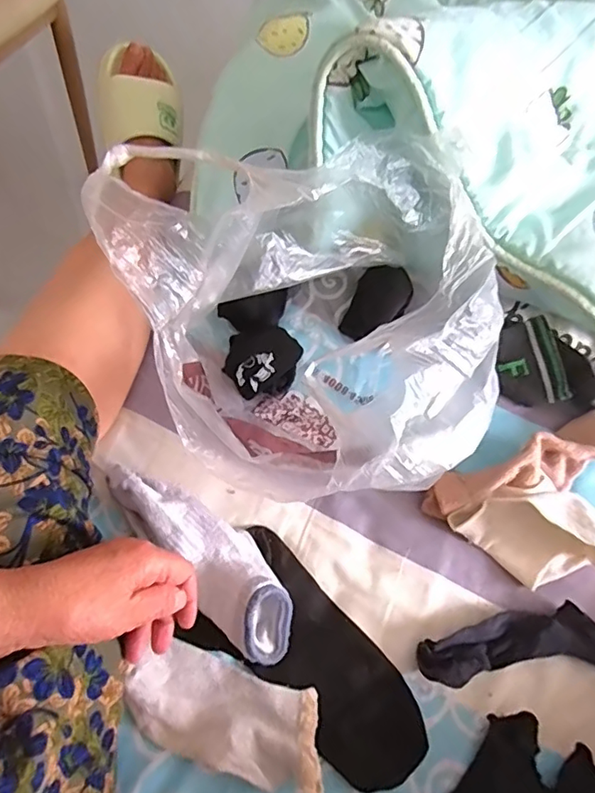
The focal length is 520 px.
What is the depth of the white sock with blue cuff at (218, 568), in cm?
41.0
